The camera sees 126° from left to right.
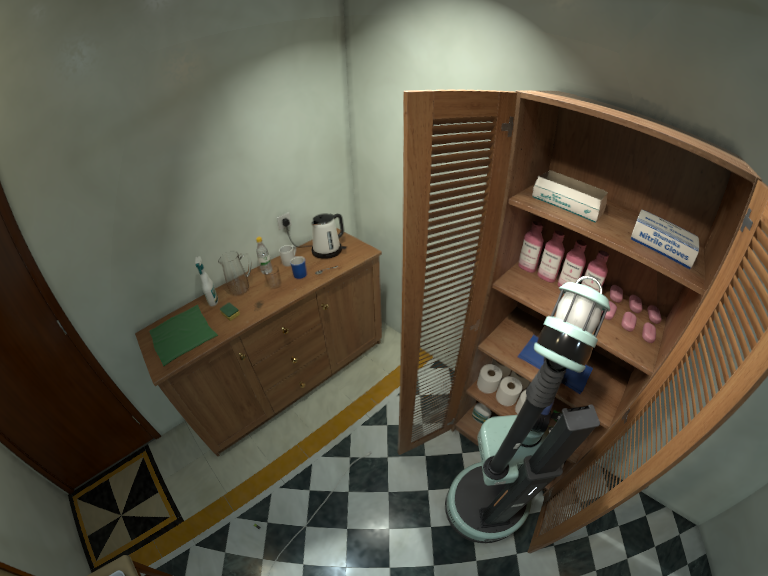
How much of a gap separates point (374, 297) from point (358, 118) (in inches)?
42.99

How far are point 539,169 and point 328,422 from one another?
5.823 feet

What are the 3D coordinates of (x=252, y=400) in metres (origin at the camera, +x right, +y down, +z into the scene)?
(-0.736, 0.630, 1.784)

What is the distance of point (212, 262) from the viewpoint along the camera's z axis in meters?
1.690

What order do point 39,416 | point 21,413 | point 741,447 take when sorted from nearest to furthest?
point 741,447
point 21,413
point 39,416

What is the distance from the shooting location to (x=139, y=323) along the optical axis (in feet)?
4.888

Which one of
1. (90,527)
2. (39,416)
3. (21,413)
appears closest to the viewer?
(21,413)

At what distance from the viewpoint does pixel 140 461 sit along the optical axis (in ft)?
5.466

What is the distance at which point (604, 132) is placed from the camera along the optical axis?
0.959 metres

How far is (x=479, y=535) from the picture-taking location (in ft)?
4.181

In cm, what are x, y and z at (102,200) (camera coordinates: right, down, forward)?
(-121.4, -37.7, 112.3)

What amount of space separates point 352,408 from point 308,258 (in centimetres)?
96.1

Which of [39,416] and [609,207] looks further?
[39,416]

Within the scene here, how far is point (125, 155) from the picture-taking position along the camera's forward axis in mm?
1120

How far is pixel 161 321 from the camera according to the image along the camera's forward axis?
1.556m

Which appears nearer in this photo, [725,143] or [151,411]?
[725,143]

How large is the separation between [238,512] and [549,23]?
265.2cm

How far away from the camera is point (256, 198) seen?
172.0 cm

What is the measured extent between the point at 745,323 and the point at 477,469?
4.658ft

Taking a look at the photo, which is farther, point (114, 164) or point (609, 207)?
point (114, 164)

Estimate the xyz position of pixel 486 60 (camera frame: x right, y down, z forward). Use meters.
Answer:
(0.413, -0.916, 1.152)

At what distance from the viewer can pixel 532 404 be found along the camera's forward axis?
717 millimetres

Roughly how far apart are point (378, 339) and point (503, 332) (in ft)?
3.632
